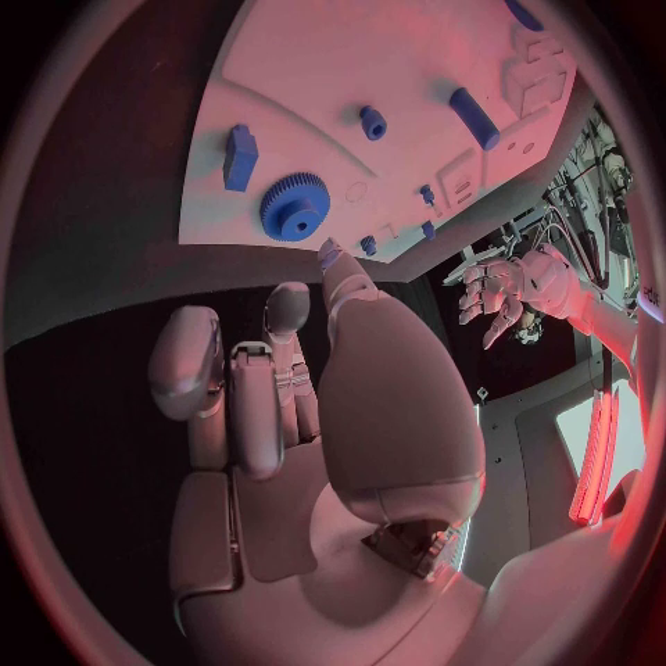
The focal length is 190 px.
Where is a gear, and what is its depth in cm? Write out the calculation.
Location: (293, 207)
Endpoints: (294, 174), (294, 240)
Apparent size = 240 - 174 = 66 px
Real size ≈ 4.4 cm
Depth = focal length · real size / apparent size = 190 · 4.4 / 66 = 12.7 cm
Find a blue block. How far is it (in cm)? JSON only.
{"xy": [240, 156], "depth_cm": 6.7}
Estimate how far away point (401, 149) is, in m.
0.119
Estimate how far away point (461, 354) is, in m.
2.345
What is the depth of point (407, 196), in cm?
19.4
